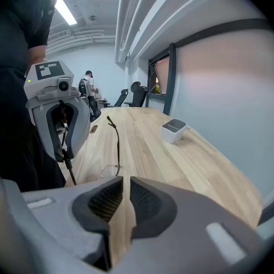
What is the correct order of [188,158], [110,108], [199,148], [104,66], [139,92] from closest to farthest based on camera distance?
1. [188,158]
2. [199,148]
3. [110,108]
4. [139,92]
5. [104,66]

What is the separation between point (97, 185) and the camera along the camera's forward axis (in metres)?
0.073

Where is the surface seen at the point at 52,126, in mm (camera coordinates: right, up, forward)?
(-119, 15, 79)

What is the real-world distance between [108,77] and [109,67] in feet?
1.148

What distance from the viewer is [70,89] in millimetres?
101

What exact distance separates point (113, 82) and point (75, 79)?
53.23 inches

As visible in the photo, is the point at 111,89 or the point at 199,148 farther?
the point at 111,89

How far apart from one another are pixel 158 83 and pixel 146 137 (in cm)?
185.4

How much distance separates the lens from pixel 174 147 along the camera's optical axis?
1.204ft

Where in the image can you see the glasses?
[118, 150]

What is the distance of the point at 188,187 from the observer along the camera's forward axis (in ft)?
0.666

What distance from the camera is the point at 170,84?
1090 mm

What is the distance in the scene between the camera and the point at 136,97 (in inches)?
45.74

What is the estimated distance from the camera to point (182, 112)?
1.093 meters

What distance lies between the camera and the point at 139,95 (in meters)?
1.205

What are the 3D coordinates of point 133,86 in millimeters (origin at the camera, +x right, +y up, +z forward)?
(-37, 749, 1080)

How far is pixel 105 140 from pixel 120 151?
106 millimetres

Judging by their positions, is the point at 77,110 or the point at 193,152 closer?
the point at 77,110
